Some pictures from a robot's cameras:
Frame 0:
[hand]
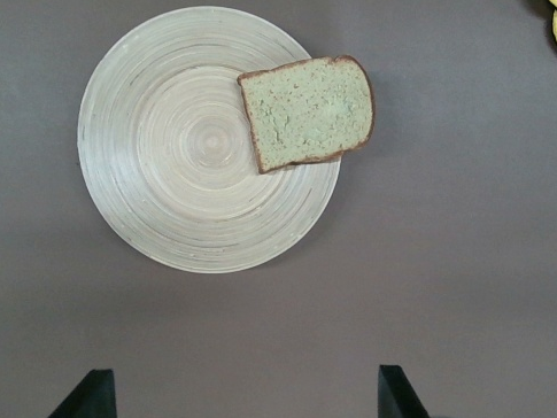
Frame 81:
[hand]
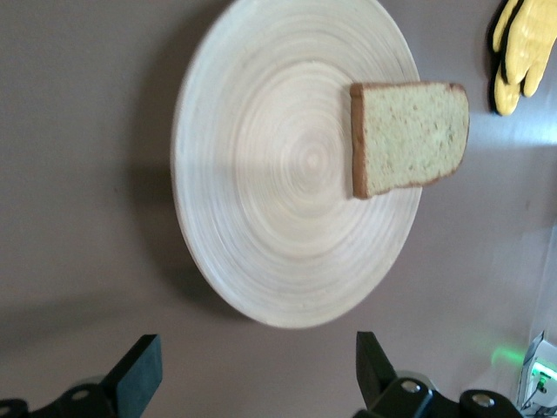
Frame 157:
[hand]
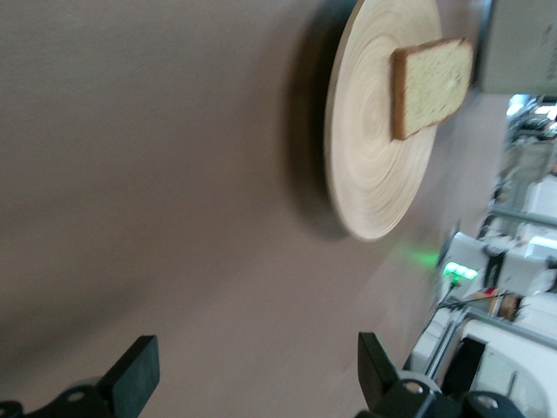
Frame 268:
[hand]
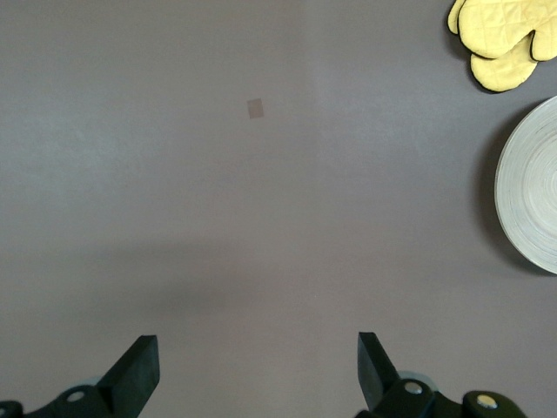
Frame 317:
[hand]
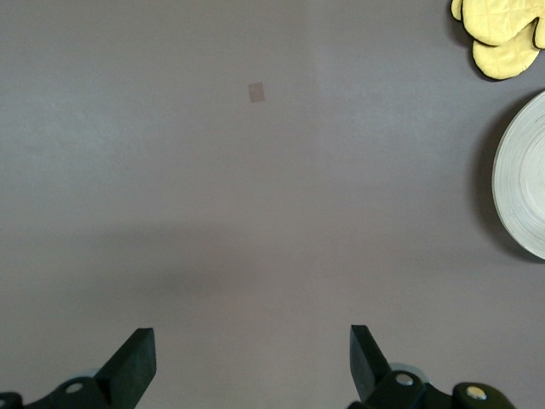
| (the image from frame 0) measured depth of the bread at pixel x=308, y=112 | 48.5cm |
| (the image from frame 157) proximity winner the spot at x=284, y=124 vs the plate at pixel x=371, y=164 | the spot at x=284, y=124 |
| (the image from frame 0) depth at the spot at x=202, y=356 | 57.5cm |
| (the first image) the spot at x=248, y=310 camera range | 56.9cm |
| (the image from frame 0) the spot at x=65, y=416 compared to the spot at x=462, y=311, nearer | the spot at x=65, y=416 |
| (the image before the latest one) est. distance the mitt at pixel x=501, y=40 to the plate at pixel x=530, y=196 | 24.5cm |
